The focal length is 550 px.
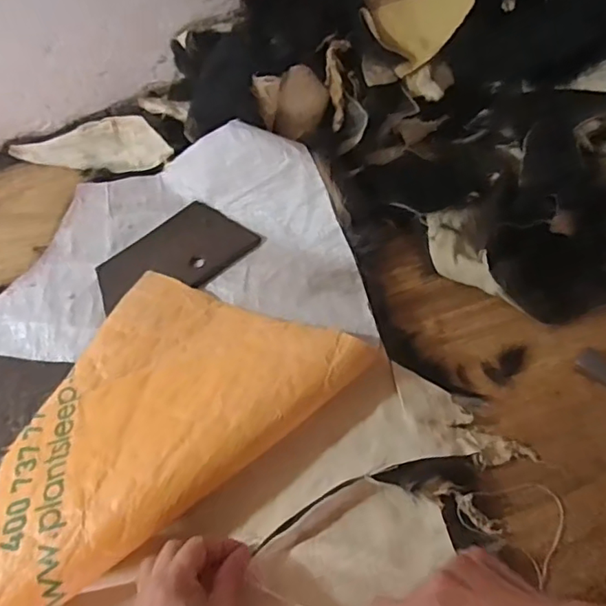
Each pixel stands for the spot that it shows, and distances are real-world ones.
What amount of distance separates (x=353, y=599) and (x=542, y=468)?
0.625ft

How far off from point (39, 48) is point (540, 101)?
53.5 cm

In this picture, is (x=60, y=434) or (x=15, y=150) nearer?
(x=60, y=434)

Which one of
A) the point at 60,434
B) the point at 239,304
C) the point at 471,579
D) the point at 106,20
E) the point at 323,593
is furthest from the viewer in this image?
the point at 106,20

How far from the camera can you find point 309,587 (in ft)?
1.386

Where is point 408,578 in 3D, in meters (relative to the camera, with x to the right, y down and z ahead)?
(0.083, 0.212, 0.414)

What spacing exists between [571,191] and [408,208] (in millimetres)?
164

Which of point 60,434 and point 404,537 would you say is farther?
point 60,434

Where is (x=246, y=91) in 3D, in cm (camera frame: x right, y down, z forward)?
(-5.6, -22.0, 58.4)

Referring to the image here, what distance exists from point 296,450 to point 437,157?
34.6cm

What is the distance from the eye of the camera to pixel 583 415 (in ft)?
1.549

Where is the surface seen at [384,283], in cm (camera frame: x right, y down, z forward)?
(8.6, -1.9, 55.7)

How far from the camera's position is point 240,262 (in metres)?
0.597

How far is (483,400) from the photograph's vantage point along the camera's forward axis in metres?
0.489

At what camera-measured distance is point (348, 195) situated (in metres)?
0.562

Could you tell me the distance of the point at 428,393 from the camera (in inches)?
19.07

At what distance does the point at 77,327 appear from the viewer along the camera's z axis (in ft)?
1.889

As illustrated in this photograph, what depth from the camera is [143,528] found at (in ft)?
1.418

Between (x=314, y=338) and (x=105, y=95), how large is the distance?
426 mm

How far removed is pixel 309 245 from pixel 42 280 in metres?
0.283

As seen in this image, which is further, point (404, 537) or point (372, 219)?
point (372, 219)

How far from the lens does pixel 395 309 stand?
0.554 meters

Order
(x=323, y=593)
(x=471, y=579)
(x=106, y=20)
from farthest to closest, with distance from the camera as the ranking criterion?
(x=106, y=20) > (x=323, y=593) > (x=471, y=579)
